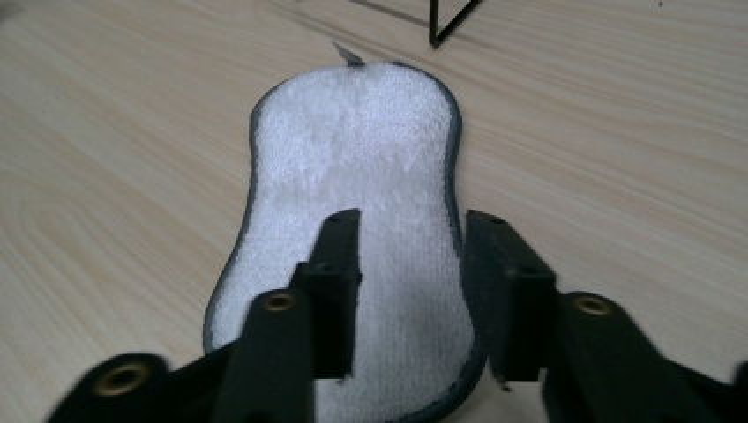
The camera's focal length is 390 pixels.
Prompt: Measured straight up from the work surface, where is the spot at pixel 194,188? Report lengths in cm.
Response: 0.0

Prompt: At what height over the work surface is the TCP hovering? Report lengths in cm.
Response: 4.2

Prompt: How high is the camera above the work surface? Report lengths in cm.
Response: 14.3

